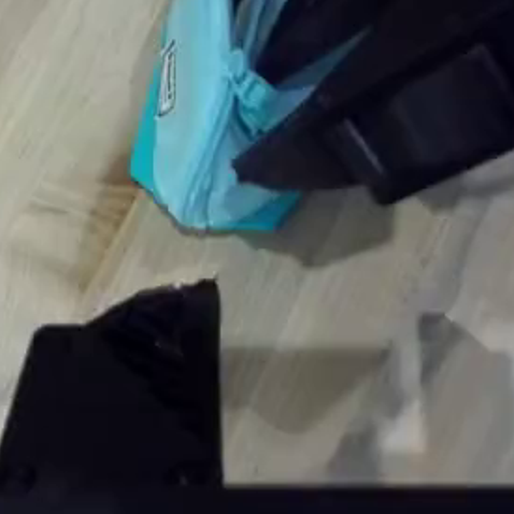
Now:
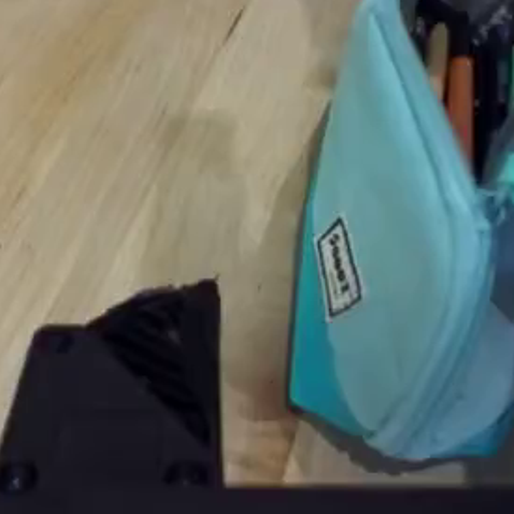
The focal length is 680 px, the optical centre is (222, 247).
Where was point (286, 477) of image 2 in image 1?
[122, 227]
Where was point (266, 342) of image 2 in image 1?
[127, 128]
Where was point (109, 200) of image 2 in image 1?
out of view
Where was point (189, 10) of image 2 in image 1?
out of view
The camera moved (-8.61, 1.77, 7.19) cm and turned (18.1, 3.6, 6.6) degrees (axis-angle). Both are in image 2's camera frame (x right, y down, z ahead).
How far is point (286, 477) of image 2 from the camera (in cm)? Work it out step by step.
Same point in image 1: (122, 227)
Lens distortion: small
With the camera's turn undone = (122, 227) rotated by (-18.1, -3.6, -6.6) degrees = (83, 463)
Shift in x = 83 - 286 = -203 px
Pixels from centre = 83 - 222 = -139 px
Depth = (focal length * move right - pixels from centre * move ahead) / shift = (680 * (-8.61) - (-139) * 7.19) / (-203) = (-5854.8 - (-999.41)) / (-203) = -4855.39 / (-203) = 23.9 cm
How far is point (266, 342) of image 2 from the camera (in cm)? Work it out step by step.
Same point in image 1: (127, 128)
Lens distortion: small
With the camera's turn undone = (127, 128) rotated by (-18.1, -3.6, -6.6) degrees = (82, 359)
Shift in x = 82 - 266 = -184 px
Pixels from centre = 82 - 222 = -140 px
Depth = (focal length * move right - pixels from centre * move ahead) / shift = (680 * (-8.61) - (-140) * 7.19) / (-184) = (-5854.8 - (-1006.6)) / (-184) = -4848.2 / (-184) = 26.3 cm
